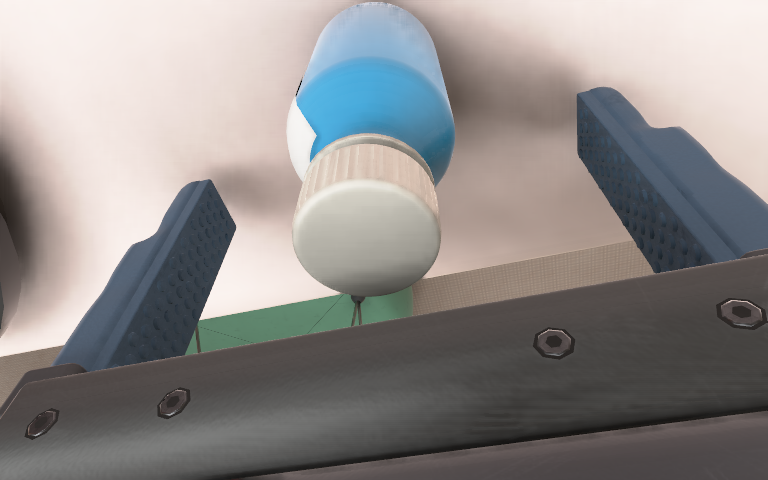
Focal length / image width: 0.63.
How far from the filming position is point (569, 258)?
1155 millimetres

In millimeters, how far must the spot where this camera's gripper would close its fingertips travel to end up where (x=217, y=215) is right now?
56

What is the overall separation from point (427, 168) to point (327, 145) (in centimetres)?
1.8

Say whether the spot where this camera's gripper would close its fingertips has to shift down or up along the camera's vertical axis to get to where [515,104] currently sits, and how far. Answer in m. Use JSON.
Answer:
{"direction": "up", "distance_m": 0.019}

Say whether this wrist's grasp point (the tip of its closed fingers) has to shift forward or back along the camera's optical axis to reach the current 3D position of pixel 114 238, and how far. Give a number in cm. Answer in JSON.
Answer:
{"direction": "forward", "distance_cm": 3.3}

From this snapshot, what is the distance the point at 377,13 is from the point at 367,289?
75mm

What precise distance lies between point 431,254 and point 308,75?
0.051 metres

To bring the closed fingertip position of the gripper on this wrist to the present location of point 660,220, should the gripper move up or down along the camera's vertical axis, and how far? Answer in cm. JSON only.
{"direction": "down", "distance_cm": 1.9}

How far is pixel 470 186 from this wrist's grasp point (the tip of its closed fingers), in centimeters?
3.4

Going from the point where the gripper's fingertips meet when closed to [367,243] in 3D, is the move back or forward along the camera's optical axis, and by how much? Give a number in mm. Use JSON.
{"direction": "back", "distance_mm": 74}

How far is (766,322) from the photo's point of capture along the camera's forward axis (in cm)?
5.4

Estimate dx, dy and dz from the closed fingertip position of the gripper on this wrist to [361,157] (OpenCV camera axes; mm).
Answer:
(-5, 10, -76)

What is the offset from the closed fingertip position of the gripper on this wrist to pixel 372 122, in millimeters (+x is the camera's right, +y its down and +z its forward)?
(-4, 1, -61)

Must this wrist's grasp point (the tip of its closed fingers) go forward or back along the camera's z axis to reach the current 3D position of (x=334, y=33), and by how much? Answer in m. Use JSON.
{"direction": "back", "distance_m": 0.035}

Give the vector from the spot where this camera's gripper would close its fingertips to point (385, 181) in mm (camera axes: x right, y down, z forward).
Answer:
(-2, 14, -80)

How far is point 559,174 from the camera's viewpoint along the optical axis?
0.167m

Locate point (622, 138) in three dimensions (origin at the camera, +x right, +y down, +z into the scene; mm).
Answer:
(55, -23, 113)

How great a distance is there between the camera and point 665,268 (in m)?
0.098

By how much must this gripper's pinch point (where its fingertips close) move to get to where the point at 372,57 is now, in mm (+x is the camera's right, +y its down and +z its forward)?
(-4, -12, -56)

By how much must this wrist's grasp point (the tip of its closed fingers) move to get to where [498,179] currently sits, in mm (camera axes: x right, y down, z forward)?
(37, 2, 17)
